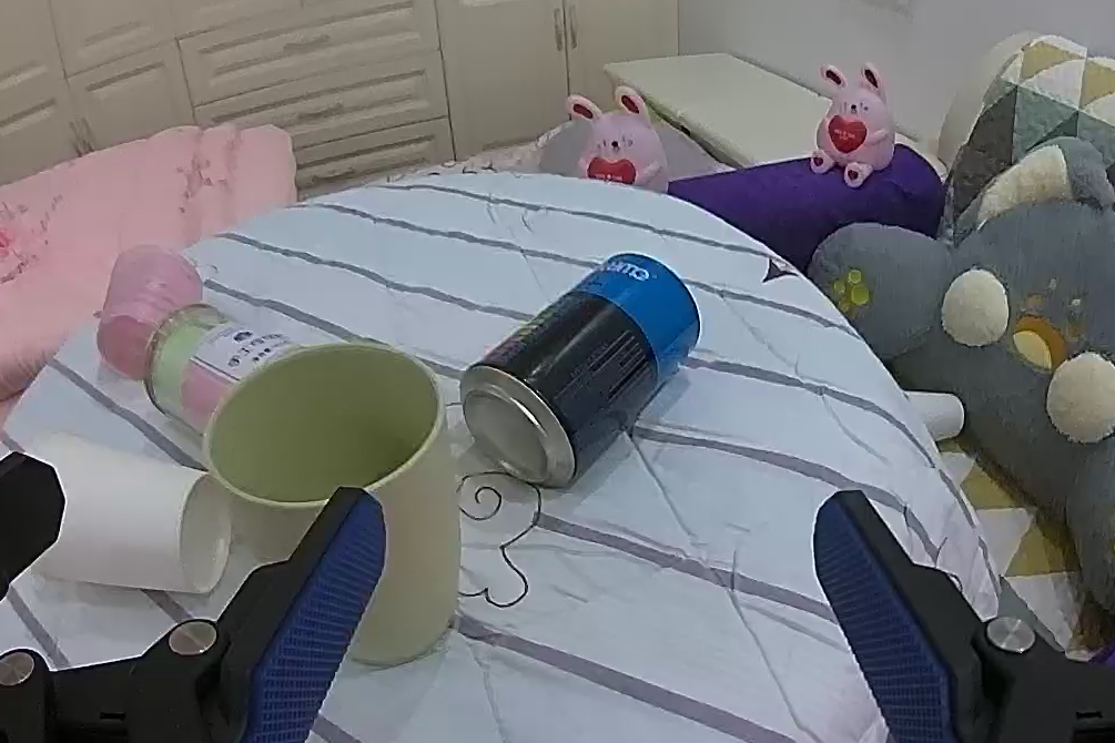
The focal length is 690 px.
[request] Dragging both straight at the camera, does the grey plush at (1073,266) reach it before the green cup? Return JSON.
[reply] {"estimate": "no"}
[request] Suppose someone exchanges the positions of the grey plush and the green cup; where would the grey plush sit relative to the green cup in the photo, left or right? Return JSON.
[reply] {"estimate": "left"}
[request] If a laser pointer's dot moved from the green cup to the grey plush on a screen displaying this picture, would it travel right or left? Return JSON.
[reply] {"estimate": "right"}
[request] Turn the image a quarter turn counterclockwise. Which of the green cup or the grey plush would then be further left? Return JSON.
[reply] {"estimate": "the grey plush"}
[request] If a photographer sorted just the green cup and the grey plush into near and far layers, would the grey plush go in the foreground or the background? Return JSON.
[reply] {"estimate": "the background"}
